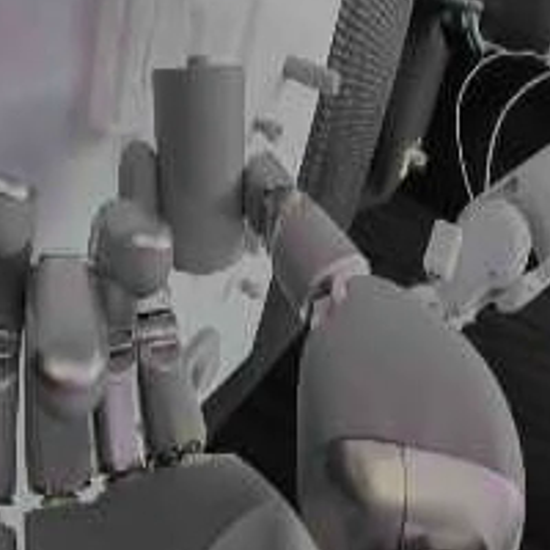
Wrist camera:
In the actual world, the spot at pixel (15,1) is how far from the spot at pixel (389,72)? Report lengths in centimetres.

63.2 centimetres

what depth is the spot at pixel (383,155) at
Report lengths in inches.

53.6 inches

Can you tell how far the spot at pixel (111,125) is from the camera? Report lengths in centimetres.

15.2 centimetres

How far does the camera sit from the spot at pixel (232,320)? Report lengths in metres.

0.386 metres

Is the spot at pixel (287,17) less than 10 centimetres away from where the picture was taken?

Nope

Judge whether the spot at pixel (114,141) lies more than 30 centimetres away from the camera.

Nope

